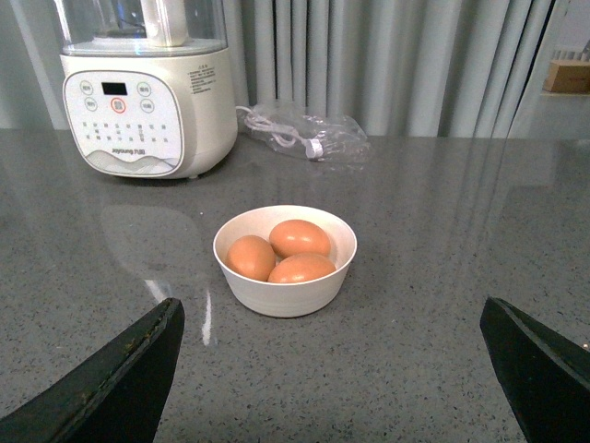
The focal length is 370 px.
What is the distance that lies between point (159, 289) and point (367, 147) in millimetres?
414

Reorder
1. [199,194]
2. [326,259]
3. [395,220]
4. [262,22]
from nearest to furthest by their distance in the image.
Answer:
[326,259] < [395,220] < [199,194] < [262,22]

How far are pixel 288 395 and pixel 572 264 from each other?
1.022 ft

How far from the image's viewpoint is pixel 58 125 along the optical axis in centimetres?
76.8

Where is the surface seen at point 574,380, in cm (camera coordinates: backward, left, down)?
(-7.0, -5.4, 3.0)

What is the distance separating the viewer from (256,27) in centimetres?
63.5

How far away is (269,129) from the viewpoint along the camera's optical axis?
0.677 meters

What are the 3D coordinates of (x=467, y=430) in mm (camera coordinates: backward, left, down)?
(-216, -102, 122)

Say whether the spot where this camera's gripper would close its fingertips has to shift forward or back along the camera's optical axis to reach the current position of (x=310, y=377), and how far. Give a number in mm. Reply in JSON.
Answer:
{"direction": "forward", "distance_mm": 148}

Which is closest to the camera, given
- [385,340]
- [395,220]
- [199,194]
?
[385,340]

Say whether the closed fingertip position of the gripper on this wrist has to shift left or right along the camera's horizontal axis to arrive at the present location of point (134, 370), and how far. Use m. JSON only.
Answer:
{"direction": "left", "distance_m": 0.041}

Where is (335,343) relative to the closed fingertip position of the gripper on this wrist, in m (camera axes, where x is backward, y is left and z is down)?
(-0.173, -0.021, 0.065)

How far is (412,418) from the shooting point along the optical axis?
22.3 cm

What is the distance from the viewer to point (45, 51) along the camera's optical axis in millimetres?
687

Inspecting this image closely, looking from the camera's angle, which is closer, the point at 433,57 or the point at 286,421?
the point at 286,421

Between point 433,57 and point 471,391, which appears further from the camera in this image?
point 433,57

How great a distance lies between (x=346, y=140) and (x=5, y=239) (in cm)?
47.5

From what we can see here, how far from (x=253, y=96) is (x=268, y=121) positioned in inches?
2.80

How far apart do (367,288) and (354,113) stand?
49.2 centimetres

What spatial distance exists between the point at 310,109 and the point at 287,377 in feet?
1.848

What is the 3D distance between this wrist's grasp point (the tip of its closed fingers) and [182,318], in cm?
4.0

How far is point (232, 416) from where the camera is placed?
22.5 centimetres

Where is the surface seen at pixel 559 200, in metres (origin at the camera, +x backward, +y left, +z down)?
(-0.480, -0.347, -0.033)

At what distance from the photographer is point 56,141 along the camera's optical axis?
0.701m

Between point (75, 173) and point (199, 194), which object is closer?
point (199, 194)

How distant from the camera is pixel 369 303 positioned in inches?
12.26

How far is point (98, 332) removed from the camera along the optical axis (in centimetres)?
28.2
